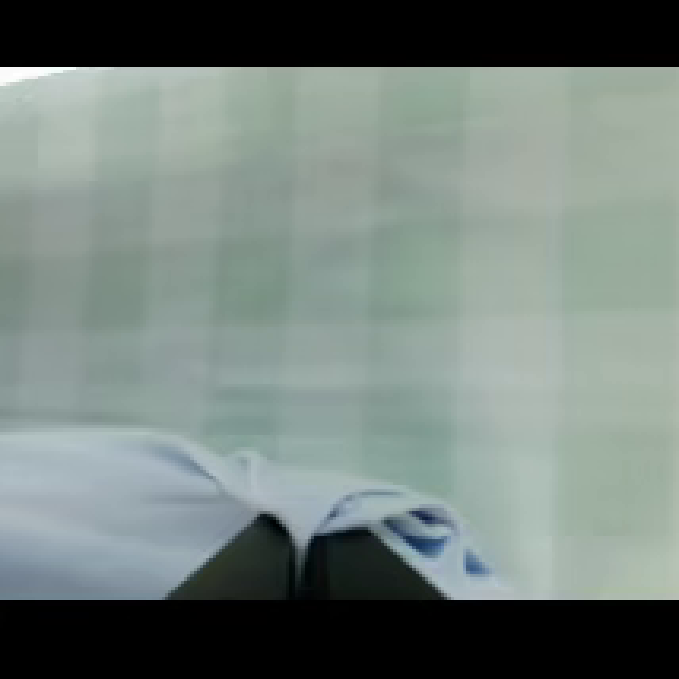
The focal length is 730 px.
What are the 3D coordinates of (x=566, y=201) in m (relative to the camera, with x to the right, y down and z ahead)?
(0.091, -0.055, 0.302)

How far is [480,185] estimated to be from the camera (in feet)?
1.035

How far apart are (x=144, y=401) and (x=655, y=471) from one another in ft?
0.764

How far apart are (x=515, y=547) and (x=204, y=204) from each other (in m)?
0.220

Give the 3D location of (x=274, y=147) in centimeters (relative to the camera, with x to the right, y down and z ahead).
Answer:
(-3.2, -9.3, 35.6)

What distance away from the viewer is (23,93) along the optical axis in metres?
0.425

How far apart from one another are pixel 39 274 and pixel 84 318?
44 millimetres

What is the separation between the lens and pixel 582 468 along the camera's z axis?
0.283 m

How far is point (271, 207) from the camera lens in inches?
13.95

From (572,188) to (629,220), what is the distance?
0.084 ft

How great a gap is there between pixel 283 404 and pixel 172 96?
0.176 m

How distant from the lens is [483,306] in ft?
1.017

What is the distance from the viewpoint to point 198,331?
0.358m

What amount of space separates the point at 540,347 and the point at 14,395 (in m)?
0.281

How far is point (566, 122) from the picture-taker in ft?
1.000

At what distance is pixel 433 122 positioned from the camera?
327 millimetres

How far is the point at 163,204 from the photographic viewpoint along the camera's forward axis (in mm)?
380

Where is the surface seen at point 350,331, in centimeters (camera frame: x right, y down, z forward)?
(0.5, -0.4, 32.9)
